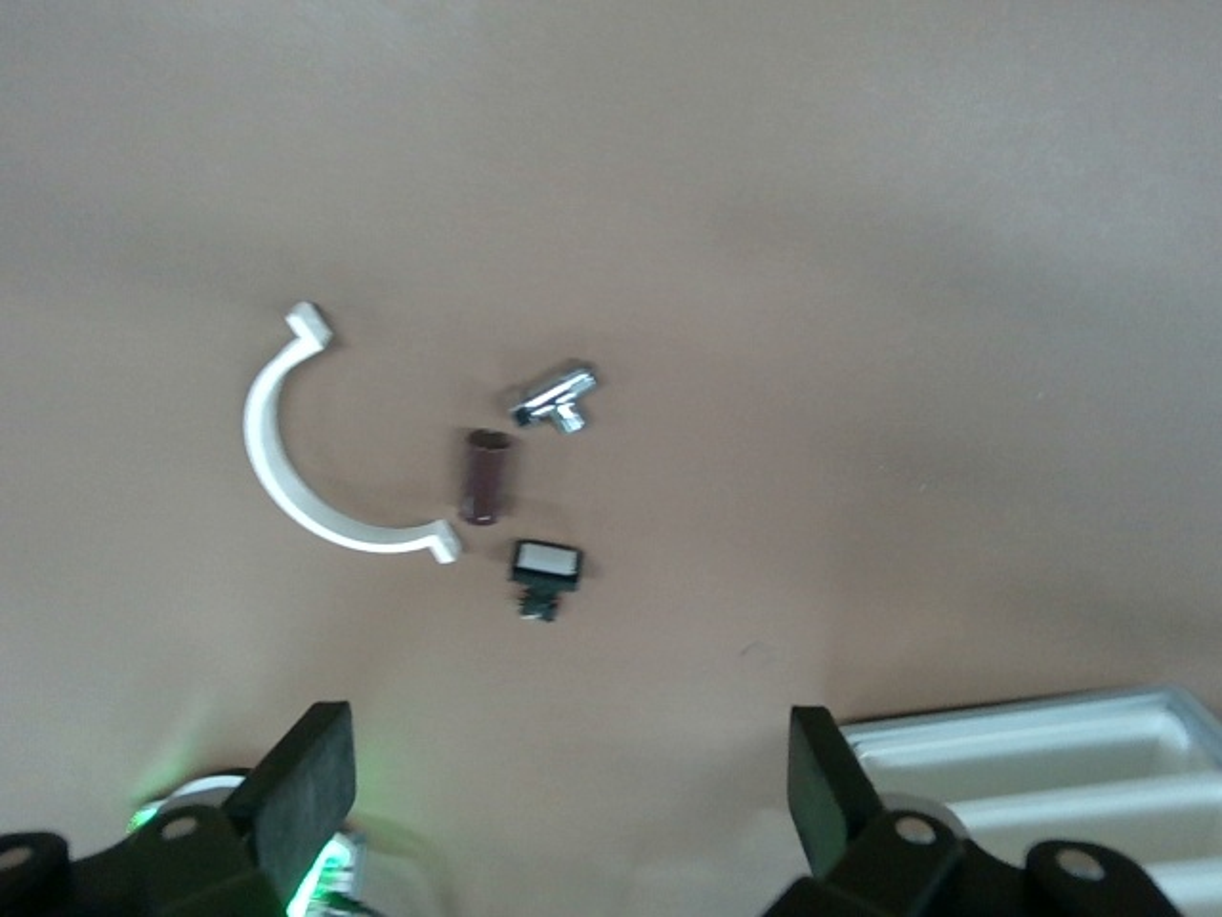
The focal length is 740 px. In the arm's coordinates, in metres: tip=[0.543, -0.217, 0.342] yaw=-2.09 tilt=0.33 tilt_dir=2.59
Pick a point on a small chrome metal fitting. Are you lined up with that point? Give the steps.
Small chrome metal fitting: at (556, 400)
Where the gripper would land: (604, 342)
Error right in the image ≈ -0.031 m
Error up in the image ≈ -0.033 m
Image right, in the arm's axes = (cos(yaw), sin(yaw)) = (cos(-2.09), sin(-2.09)) = (-0.496, -0.868)
Image up, in the arm's axes = (-sin(yaw), cos(yaw)) = (0.868, -0.496)
Move = error right × image right + error up × image up = -0.031 × (-0.496, -0.868) + (-0.033) × (0.868, -0.496) = (-0.013, 0.043) m
Goal = tip + move = (0.543, -0.217) + (-0.013, 0.043) = (0.530, -0.174) m
Distance to move = √((-0.013)² + 0.043²) = 0.045 m
Lined up (within 0.02 m)? 0.045 ≥ 0.02, so no
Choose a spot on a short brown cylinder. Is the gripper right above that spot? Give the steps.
Short brown cylinder: at (482, 476)
Where the gripper would land: (604, 342)
Error right in the image ≈ -0.084 m
Error up in the image ≈ -0.083 m
Image right, in the arm's axes = (cos(yaw), sin(yaw)) = (cos(-2.09), sin(-2.09)) = (-0.496, -0.868)
Image up, in the arm's axes = (-sin(yaw), cos(yaw)) = (0.868, -0.496)
Move = error right × image right + error up × image up = -0.084 × (-0.496, -0.868) + (-0.083) × (0.868, -0.496) = (-0.030, 0.114) m
Goal = tip + move = (0.543, -0.217) + (-0.030, 0.114) = (0.513, -0.103) m
Distance to move = √((-0.030)² + 0.114²) = 0.118 m
Lined up (within 0.02 m)? 0.118 ≥ 0.02, so no
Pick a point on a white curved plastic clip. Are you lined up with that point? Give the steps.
White curved plastic clip: at (266, 449)
Where the gripper would land: (604, 342)
Error right in the image ≈ -0.231 m
Error up in the image ≈ -0.067 m
Image right, in the arm's axes = (cos(yaw), sin(yaw)) = (cos(-2.09), sin(-2.09)) = (-0.496, -0.868)
Image up, in the arm's axes = (-sin(yaw), cos(yaw)) = (0.868, -0.496)
Move = error right × image right + error up × image up = -0.231 × (-0.496, -0.868) + (-0.067) × (0.868, -0.496) = (0.056, 0.234) m
Goal = tip + move = (0.543, -0.217) + (0.056, 0.234) = (0.599, 0.017) m
Distance to move = √(0.056² + 0.234²) = 0.241 m
Lined up (within 0.02 m)? 0.241 ≥ 0.02, so no
